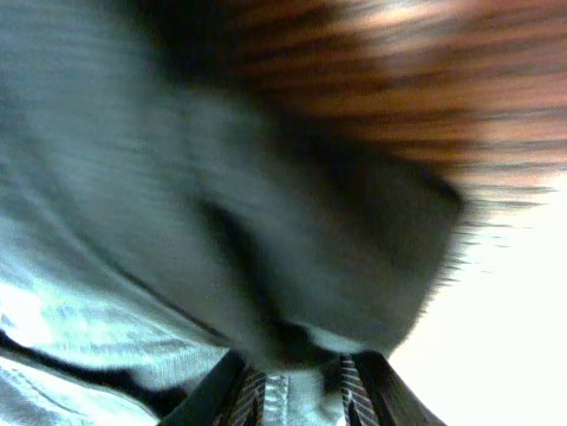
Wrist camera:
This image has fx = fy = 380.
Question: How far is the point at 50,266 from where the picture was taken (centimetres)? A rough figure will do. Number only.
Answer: 11

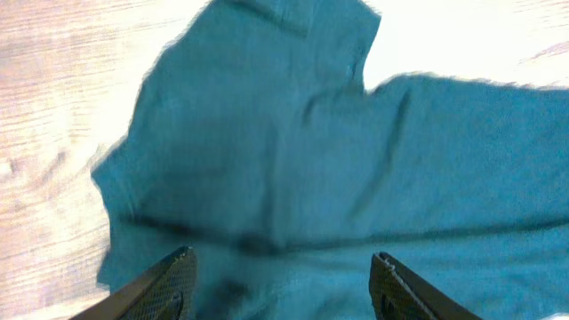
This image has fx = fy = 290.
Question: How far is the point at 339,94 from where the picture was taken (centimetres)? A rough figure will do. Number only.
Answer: 27

